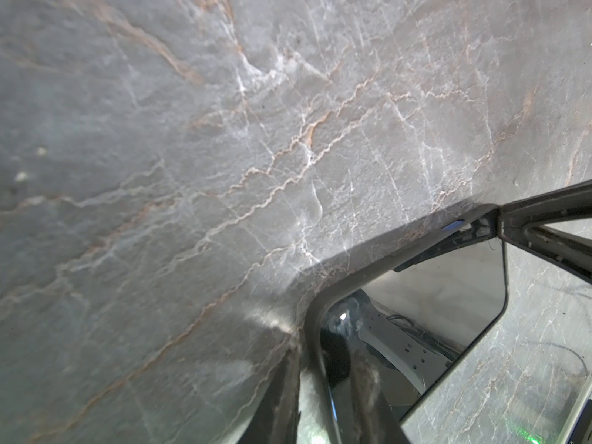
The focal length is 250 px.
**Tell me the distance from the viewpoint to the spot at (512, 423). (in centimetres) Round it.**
Around 20 centimeters.

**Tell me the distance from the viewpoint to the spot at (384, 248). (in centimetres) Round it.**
Around 12 centimeters.

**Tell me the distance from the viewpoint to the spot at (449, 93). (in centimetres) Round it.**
Around 13 centimeters.

